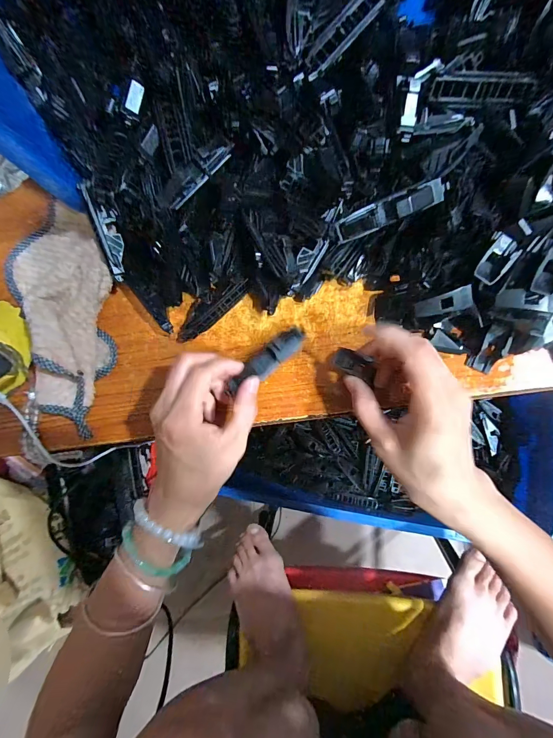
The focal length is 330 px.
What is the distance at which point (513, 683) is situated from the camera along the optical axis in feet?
1.36

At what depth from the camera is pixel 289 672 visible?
388 millimetres

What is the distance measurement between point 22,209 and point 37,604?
0.63 meters

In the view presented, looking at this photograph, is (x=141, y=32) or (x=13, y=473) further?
(x=13, y=473)

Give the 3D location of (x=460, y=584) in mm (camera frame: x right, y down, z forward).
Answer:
(232, 270, 418)

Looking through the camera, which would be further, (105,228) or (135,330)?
(135,330)

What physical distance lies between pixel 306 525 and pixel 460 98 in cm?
85.4

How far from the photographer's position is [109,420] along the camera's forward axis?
30.5cm

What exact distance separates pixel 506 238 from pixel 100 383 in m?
0.35

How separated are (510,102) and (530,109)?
0.048 feet

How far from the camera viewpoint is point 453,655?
0.39m

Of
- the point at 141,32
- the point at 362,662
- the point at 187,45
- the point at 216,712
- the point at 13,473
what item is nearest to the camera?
the point at 216,712

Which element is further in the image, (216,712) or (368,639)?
(368,639)

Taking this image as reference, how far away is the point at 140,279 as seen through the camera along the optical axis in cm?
29.4

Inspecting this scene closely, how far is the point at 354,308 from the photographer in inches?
11.39

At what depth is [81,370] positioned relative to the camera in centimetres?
29.6

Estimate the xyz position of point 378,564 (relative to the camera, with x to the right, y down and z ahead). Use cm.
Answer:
(24.6, 47.1, 80.4)

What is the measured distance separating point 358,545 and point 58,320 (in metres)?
0.81

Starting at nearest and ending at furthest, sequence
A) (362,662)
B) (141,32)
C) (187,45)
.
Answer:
(187,45)
(141,32)
(362,662)

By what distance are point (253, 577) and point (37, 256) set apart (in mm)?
460

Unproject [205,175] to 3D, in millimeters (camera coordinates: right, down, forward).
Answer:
(-58, -157, 271)

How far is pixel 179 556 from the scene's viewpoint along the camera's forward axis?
0.904ft

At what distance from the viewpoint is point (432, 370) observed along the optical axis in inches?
7.83
